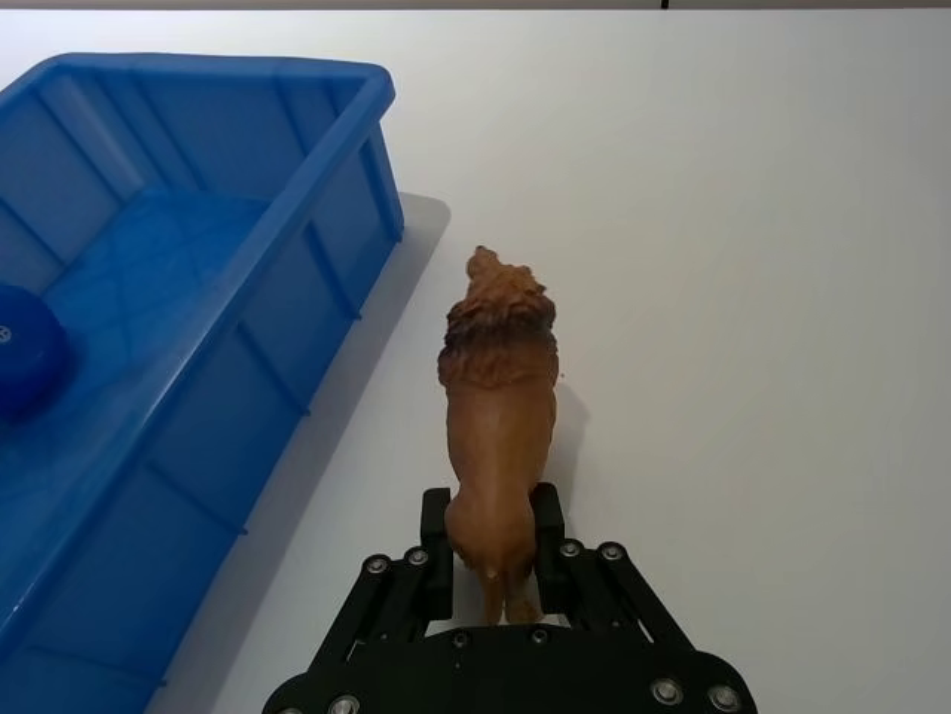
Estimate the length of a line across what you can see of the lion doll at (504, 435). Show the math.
Physical size ≈ 3.0 cm
Edge pixels: (448, 435), (552, 435)
Apparent size = 552 - 448 = 104 px
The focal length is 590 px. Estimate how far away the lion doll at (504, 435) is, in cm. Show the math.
Depth = focal length * physical size / apparent size = 590 * 3.0 / 104 = 17.0 cm
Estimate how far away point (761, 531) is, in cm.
18.0
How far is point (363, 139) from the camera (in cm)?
21.0
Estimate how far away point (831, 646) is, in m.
0.160
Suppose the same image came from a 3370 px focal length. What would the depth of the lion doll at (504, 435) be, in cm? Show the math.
Depth = focal length * physical size / apparent size = 3370 * 3.0 / 104 = 97.2 cm
